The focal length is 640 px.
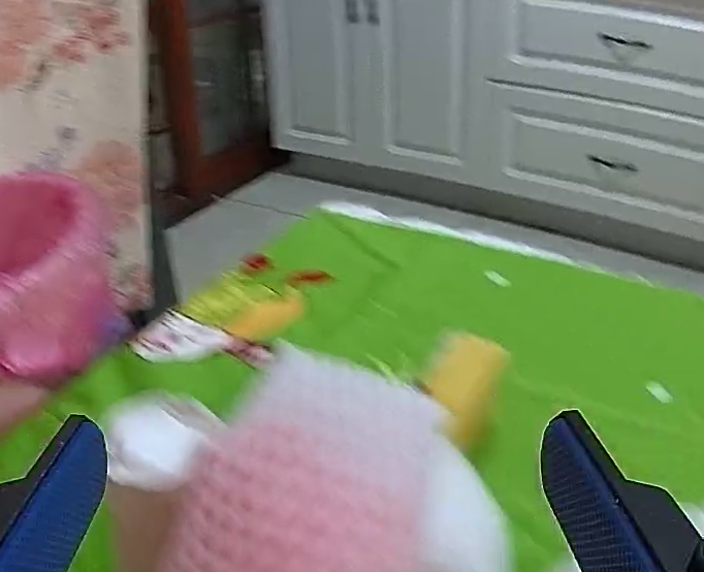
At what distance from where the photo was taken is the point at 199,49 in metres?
2.023

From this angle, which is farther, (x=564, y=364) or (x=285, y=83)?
(x=285, y=83)

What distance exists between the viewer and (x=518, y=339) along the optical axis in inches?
15.28

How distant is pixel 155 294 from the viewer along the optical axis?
818 mm

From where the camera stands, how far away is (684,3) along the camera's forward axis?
126.2 centimetres

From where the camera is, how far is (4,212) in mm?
476

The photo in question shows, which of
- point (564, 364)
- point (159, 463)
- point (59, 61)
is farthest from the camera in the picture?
point (59, 61)

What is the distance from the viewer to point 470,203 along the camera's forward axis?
6.215 ft

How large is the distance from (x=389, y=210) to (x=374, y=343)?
5.229 ft

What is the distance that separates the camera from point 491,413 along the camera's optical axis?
13.15 inches

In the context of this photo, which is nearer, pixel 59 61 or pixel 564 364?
pixel 564 364

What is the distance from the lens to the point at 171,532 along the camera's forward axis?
0.196 metres

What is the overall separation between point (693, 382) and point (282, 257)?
307mm

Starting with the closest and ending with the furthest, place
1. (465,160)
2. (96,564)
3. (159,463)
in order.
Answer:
(159,463), (96,564), (465,160)

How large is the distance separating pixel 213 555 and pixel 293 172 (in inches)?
83.23

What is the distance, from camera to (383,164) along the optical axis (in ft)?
6.432

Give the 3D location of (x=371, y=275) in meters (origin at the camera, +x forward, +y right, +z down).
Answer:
(0.460, 0.014, -0.008)

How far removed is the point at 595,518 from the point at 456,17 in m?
1.701

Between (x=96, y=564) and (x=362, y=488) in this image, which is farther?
(x=96, y=564)

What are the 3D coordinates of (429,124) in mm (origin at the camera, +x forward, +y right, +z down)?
(1803, 229, -467)

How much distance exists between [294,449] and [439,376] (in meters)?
0.111

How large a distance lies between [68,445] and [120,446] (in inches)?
4.22

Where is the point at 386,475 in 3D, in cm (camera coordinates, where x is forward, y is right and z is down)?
(17.5, 1.0, 5.4)
